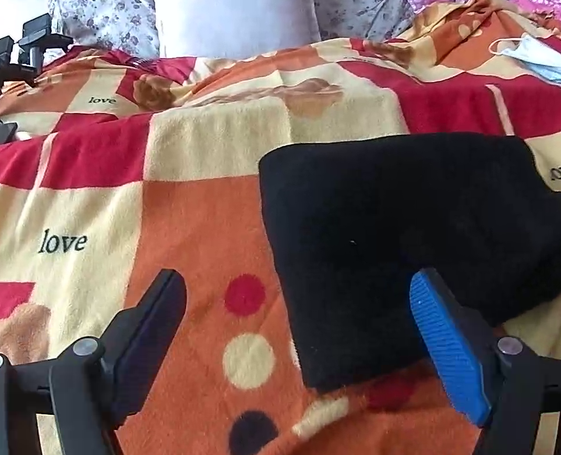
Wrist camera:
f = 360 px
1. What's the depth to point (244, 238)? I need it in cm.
roughly 26.9 cm
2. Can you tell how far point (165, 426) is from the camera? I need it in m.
roughly 0.171 m
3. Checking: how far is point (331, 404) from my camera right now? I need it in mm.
roughly 166 mm
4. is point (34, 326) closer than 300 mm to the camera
yes
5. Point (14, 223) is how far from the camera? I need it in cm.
roughly 27.8 cm
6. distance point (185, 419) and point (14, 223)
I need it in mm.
roughly 250 mm
